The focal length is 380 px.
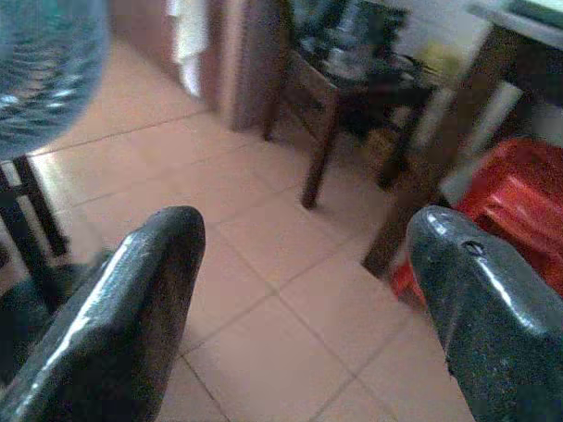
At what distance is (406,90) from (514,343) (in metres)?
1.072

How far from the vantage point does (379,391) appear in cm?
80.8

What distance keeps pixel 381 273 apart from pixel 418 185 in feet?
0.934

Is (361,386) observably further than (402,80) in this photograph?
No

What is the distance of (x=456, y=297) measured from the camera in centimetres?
7.6

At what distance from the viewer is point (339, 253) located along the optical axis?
1043mm

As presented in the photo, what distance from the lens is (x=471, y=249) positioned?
76mm

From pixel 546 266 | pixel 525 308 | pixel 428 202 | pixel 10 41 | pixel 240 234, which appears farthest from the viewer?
pixel 240 234

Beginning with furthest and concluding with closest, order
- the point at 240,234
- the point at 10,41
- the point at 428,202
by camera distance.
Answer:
the point at 240,234, the point at 428,202, the point at 10,41

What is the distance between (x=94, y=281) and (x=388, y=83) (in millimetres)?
1061

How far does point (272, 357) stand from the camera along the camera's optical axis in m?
0.816

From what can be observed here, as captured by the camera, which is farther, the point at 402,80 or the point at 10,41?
the point at 402,80

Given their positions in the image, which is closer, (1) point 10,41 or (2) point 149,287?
(2) point 149,287

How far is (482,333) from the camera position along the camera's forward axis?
0.224ft

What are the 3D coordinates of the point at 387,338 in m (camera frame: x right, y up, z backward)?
(0.250, -0.301, -0.891)

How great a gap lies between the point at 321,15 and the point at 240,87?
15.16 inches

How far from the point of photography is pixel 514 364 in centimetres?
6.1

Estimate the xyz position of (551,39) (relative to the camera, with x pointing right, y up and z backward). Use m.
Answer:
(0.398, 0.254, -0.550)

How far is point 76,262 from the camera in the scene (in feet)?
2.821

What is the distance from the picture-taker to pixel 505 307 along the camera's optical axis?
0.207 ft

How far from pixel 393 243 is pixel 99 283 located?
3.058ft

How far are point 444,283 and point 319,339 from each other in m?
0.829

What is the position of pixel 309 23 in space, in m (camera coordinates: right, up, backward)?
(0.074, 0.490, -0.978)
